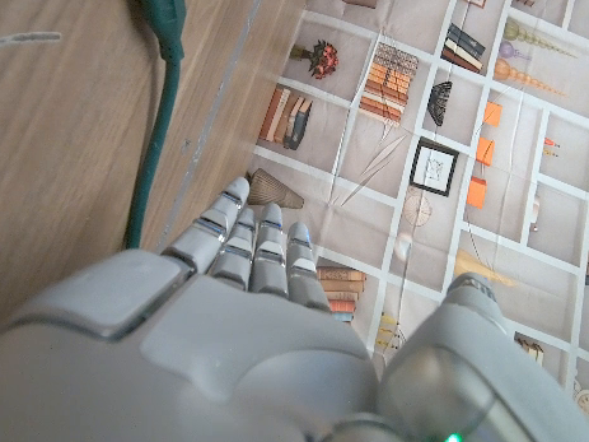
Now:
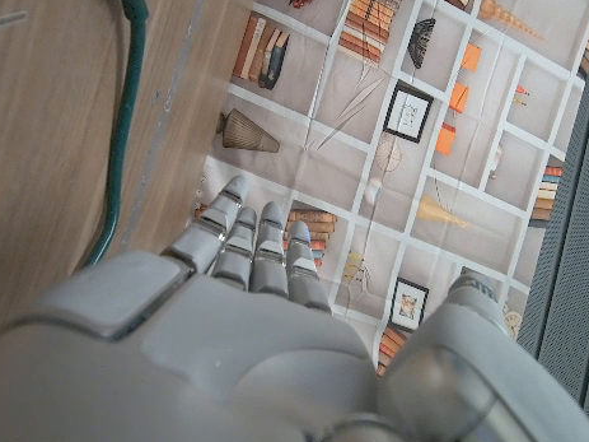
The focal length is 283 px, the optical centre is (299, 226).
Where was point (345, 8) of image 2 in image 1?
[364, 76]
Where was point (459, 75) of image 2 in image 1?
[483, 130]
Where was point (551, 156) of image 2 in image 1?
out of view
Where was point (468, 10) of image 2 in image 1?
[483, 73]
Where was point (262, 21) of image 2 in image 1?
[287, 91]
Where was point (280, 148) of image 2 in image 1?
[304, 204]
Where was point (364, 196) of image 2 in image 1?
[394, 252]
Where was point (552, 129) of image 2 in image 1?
out of view
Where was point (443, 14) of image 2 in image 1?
[459, 77]
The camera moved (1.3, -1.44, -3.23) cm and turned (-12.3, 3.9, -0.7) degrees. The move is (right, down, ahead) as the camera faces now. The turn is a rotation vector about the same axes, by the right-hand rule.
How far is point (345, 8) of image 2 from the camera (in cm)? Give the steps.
Match in image 1: (364, 76)
Lens distortion: small, but non-square pixels can throw off triangulation
Depth by eye ≈ 62.6 cm
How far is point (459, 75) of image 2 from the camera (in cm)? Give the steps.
Match in image 1: (483, 130)
Lens distortion: small, but non-square pixels can throw off triangulation
Depth by eye ≈ 67.6 cm
